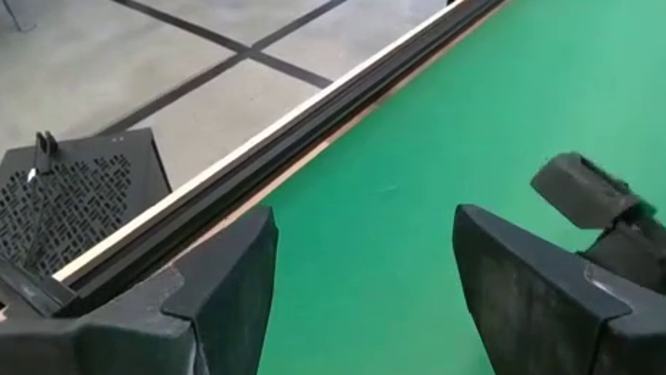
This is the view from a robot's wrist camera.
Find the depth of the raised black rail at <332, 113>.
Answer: 34.2 centimeters
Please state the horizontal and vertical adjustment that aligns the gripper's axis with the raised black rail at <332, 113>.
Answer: 0.3 centimeters to the left, 3.8 centimeters down
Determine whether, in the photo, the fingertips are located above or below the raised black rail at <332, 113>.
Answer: below
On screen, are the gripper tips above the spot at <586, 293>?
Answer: yes
